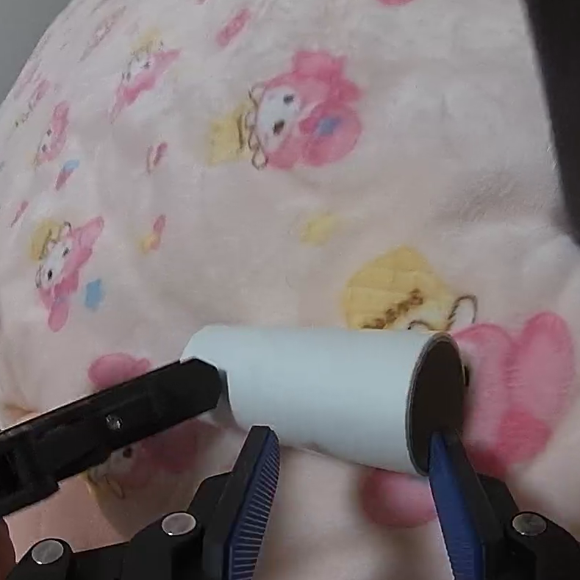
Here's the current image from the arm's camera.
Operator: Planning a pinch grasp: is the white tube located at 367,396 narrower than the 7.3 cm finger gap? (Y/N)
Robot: Y.
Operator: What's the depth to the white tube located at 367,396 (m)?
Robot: Approximately 0.112 m.
